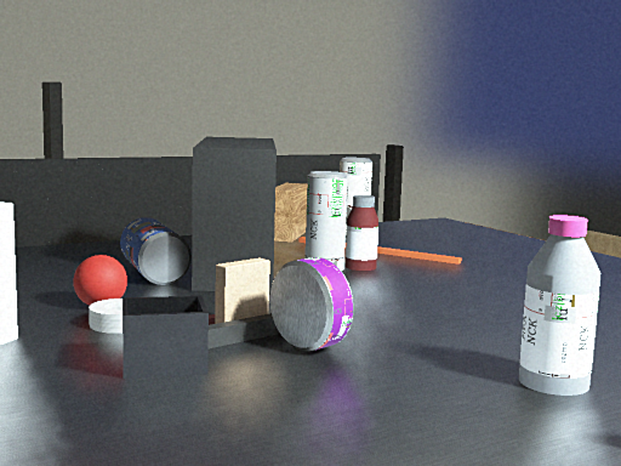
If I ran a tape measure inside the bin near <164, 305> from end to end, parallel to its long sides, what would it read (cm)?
approximately 6.2 centimeters
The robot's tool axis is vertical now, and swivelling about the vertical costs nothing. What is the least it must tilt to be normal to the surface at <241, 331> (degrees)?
approximately 90 deg
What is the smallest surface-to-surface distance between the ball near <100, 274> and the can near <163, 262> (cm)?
approximately 6.5 centimeters
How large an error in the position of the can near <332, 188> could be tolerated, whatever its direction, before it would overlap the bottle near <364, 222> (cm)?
approximately 1.3 centimeters
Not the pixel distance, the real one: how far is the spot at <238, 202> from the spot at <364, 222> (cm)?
approximately 21.5 centimeters
